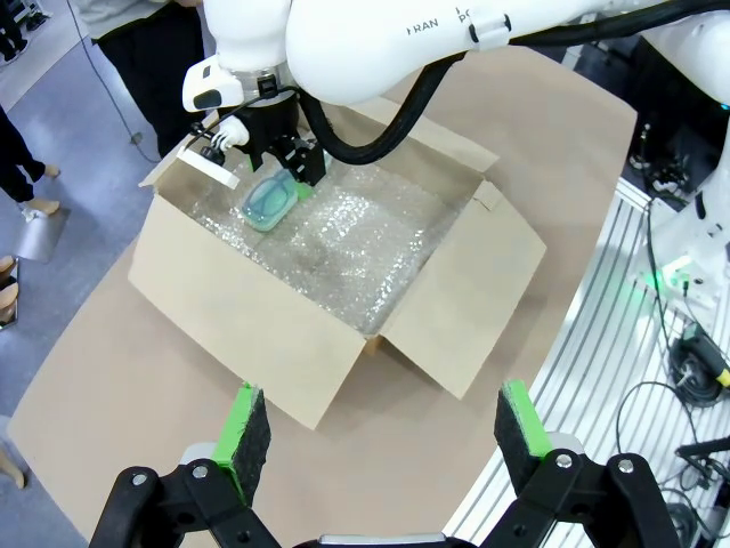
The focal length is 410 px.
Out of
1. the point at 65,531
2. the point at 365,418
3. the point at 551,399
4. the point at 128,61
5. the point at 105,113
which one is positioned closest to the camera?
the point at 365,418

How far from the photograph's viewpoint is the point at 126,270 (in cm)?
55.6

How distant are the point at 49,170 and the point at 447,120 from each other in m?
2.162

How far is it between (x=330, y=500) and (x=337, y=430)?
0.285 feet

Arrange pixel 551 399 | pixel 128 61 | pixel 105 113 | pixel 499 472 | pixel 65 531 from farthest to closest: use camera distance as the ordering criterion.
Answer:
pixel 105 113, pixel 65 531, pixel 128 61, pixel 551 399, pixel 499 472

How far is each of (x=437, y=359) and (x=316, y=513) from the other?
0.774 feet

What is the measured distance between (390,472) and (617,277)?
0.586m

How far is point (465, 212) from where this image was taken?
47.6 cm

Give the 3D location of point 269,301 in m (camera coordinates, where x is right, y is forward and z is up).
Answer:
(-0.105, 0.449, -0.023)

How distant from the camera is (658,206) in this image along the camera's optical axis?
77.5cm

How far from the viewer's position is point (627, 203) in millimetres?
791

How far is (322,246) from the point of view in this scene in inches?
21.98

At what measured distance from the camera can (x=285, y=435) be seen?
47.5 centimetres

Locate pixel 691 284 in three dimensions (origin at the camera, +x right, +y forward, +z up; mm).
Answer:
(671, 663, -8)

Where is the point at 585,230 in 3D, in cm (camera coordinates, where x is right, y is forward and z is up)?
(34.5, 58.3, 7.9)

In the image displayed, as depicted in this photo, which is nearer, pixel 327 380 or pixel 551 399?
pixel 327 380

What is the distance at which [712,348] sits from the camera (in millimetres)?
595

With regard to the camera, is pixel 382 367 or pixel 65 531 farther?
pixel 65 531

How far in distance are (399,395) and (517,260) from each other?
222 millimetres

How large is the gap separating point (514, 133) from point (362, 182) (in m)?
0.291

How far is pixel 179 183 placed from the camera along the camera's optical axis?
1.788 ft

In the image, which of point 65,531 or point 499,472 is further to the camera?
point 65,531

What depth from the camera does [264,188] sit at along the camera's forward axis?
56.5 cm
